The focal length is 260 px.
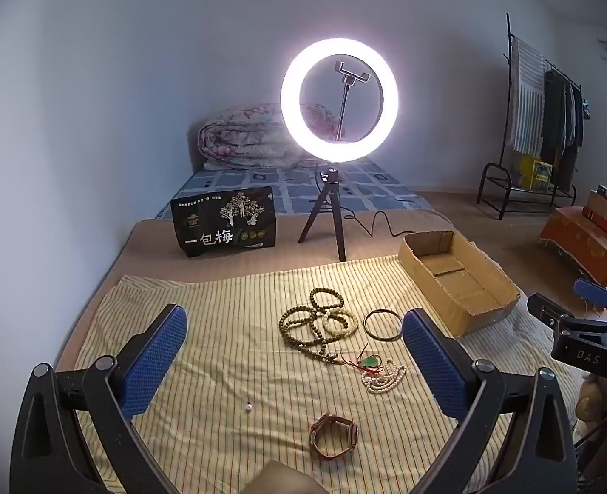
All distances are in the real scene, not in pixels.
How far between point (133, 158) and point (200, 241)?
0.374 metres

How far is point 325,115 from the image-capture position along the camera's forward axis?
118.2 centimetres

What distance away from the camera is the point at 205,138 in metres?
1.145

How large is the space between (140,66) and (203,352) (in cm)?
82.9

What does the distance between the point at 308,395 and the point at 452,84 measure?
2272mm

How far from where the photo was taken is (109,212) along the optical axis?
0.519 m

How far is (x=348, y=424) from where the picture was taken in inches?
10.63

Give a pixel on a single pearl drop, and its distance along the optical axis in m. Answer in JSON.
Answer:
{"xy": [248, 408], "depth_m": 0.294}

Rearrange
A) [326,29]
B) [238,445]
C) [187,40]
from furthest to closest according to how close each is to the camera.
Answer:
[326,29]
[187,40]
[238,445]

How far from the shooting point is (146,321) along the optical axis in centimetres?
39.5

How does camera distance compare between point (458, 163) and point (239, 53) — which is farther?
point (458, 163)

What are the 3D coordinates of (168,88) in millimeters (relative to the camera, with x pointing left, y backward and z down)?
(533, -801, -627)

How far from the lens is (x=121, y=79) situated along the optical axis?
0.471 m

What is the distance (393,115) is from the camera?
49.3 cm

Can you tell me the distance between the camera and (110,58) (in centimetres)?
38.7

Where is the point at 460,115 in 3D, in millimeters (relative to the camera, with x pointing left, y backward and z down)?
(-1331, -1694, -1070)

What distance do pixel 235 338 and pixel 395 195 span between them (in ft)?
2.816

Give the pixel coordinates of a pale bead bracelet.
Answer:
(340, 323)

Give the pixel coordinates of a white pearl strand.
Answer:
[384, 381]

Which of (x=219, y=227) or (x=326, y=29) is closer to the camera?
(x=219, y=227)

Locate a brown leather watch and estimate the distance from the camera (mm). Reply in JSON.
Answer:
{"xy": [332, 436], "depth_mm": 263}
